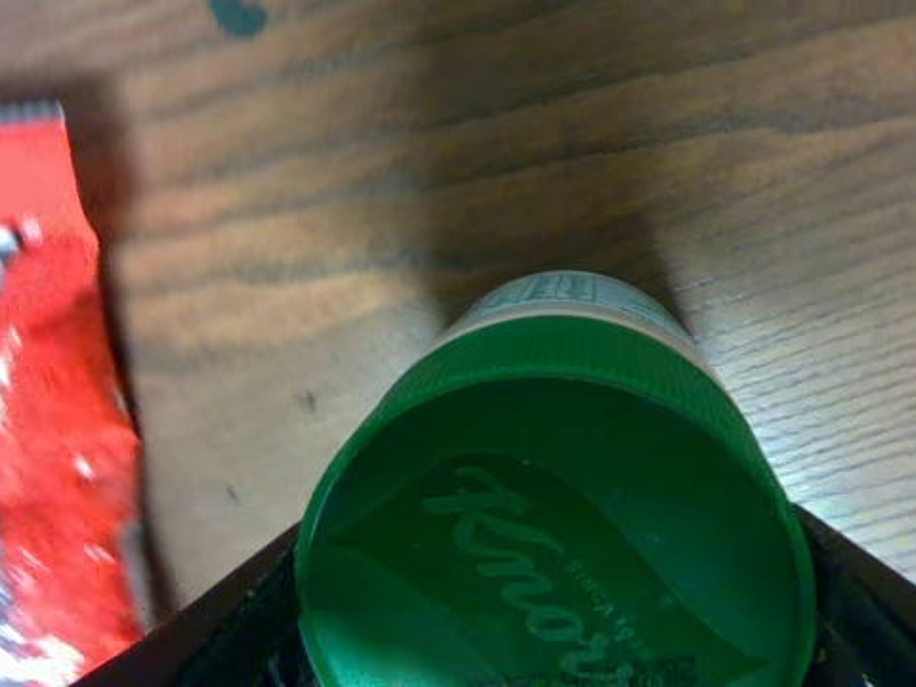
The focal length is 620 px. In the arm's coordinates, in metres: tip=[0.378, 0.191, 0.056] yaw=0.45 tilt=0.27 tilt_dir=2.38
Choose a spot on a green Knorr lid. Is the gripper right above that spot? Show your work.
Green Knorr lid: at (552, 544)
Spot straight below the gripper: (535, 568)
Gap right in the picture ≈ 0.004 m
Gap up in the picture ≈ 0.013 m
Picture right, in the arm's axes = (cos(yaw), sin(yaw)) = (cos(0.45), sin(0.45)) = (0.900, 0.435)
Picture up, in the arm's axes = (-sin(yaw), cos(yaw)) = (-0.435, 0.900)
Move = gap right · picture right + gap up · picture up = 0.004 · (0.900, 0.435) + 0.013 · (-0.435, 0.900) = (-0.002, 0.013) m
Target = tip + move = (0.378, 0.191) + (-0.002, 0.013) = (0.376, 0.204) m
Length of the move = √((-0.002)² + 0.013²) = 0.013 m
Lined up (within 0.02 m)? 0.013 < 0.02, so yes
